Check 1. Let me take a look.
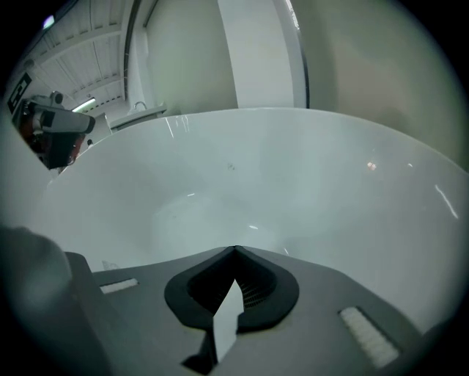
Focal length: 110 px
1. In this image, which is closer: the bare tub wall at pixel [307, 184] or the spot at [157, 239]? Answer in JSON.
{"result": "bare tub wall at pixel [307, 184]"}
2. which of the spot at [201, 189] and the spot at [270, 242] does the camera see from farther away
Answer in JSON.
{"result": "spot at [201, 189]"}
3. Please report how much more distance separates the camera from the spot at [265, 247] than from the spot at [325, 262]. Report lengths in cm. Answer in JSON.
{"result_cm": 14.8}
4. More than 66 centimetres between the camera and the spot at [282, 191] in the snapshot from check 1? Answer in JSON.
{"result": false}
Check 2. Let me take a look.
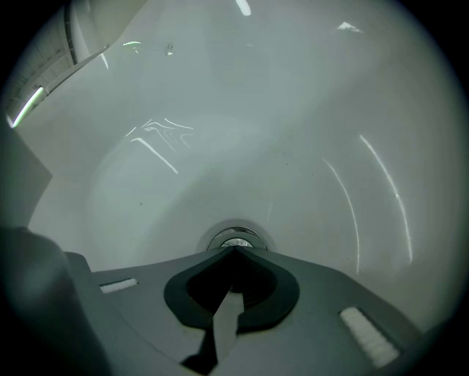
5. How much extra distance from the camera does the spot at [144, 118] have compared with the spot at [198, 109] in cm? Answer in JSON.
{"result_cm": 8.7}
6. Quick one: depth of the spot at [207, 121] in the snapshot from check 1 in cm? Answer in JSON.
{"result_cm": 44.5}
